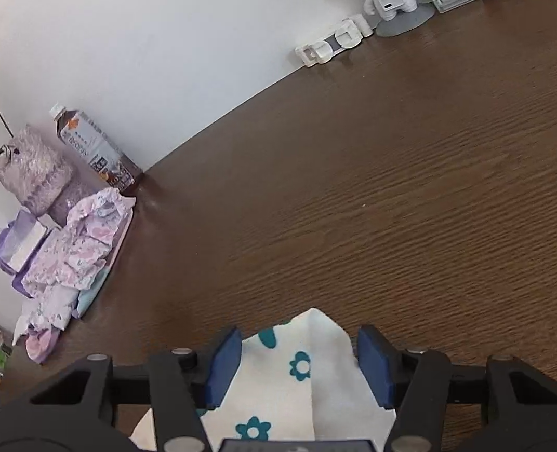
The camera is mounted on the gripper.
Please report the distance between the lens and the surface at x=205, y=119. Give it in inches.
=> approximately 24.0 inches
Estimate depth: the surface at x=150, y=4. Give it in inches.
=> approximately 18.9 inches
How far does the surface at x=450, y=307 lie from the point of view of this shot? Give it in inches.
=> approximately 6.4 inches
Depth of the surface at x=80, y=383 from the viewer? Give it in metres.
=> approximately 0.075 metres
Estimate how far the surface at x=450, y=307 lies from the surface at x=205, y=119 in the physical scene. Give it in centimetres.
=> approximately 53.1 centimetres
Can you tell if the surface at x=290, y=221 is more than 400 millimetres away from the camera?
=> no
